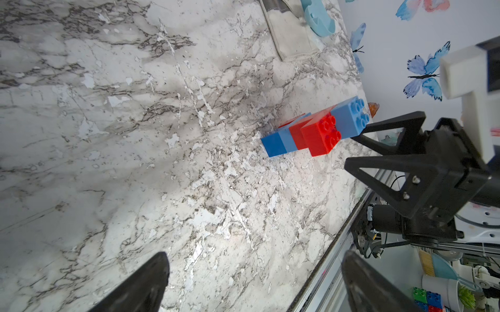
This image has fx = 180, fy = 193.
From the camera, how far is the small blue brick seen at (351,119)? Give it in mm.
It's about 164 millimetres away.
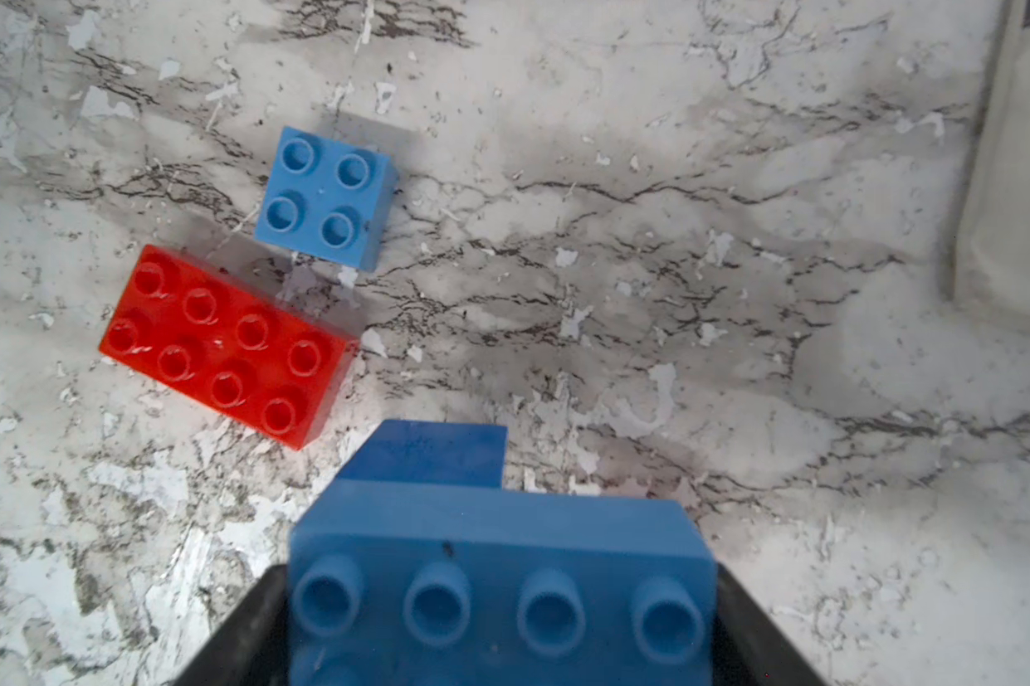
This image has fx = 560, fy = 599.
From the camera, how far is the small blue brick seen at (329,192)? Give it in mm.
It's about 160 millimetres away.
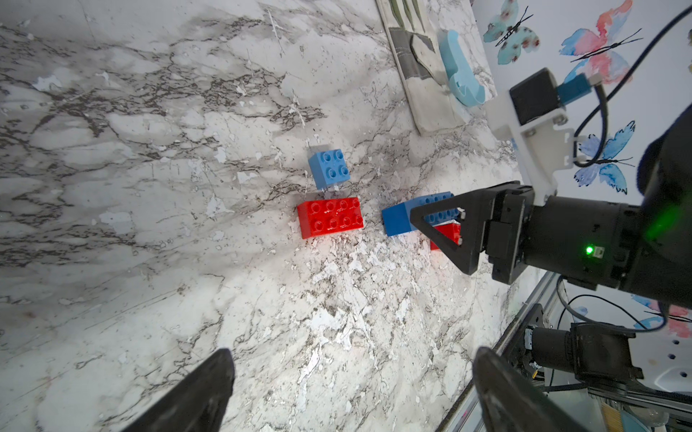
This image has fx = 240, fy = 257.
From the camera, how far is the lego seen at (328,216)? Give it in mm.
It's about 236 millimetres away.
